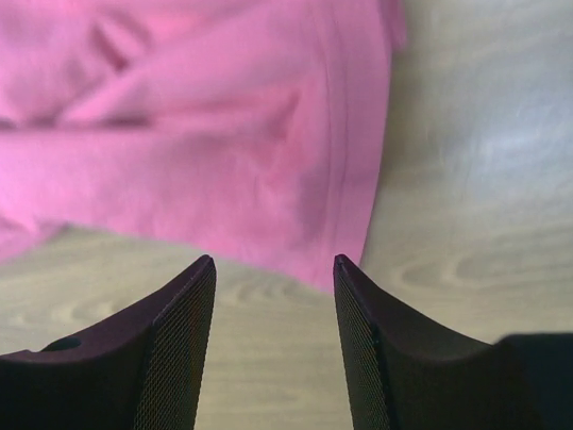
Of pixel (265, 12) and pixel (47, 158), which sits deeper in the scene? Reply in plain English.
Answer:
Pixel (47, 158).
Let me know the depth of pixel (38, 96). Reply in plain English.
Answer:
I'd estimate 19.2 cm.
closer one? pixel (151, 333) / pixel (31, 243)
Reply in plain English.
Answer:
Pixel (151, 333) is the nearer one.
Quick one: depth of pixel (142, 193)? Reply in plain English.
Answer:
It's about 20.1 cm away.
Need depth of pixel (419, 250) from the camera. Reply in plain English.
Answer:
The depth is 18.8 cm.
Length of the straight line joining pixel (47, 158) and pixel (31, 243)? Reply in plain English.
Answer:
About 7.9 cm apart.
